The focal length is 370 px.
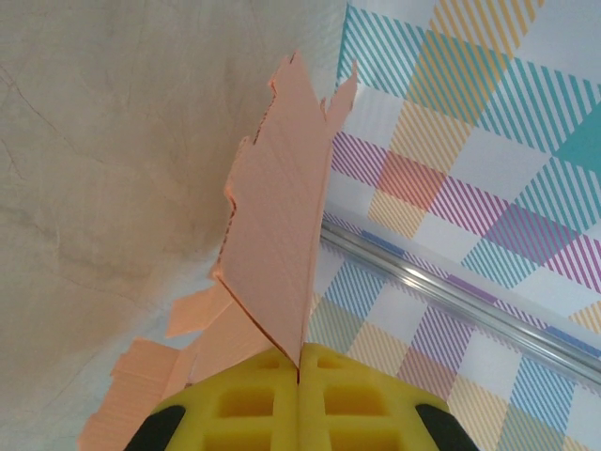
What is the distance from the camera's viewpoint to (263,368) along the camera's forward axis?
3.03 inches

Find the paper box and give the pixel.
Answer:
(277,235)

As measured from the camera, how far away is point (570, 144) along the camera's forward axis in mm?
384

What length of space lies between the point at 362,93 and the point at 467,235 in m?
0.273

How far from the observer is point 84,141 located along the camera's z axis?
0.179 m

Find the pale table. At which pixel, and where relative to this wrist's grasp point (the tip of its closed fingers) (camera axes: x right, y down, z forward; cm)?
(113, 141), offset (-9.7, -8.0, 10.1)

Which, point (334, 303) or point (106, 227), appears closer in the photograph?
point (106, 227)

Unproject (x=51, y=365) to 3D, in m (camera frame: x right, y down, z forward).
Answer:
(-0.156, 0.089, 0.233)

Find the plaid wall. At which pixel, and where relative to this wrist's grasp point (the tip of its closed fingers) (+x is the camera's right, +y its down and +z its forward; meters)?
(488,102), offset (0.209, -0.169, 0.304)

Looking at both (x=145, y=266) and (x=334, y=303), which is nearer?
(x=145, y=266)

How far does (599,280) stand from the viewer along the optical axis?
494 mm

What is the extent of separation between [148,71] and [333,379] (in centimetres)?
18.6

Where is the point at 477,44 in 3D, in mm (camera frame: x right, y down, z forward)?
(180, -180, 360)

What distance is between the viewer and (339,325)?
0.668m

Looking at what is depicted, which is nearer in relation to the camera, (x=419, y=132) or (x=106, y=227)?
(x=106, y=227)

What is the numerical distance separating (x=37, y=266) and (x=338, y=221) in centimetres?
58.0

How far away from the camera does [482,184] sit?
481mm

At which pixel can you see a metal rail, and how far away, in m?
(442, 288), 0.681 m

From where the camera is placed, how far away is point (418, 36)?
0.383 m

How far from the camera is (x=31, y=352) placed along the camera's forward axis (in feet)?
0.699
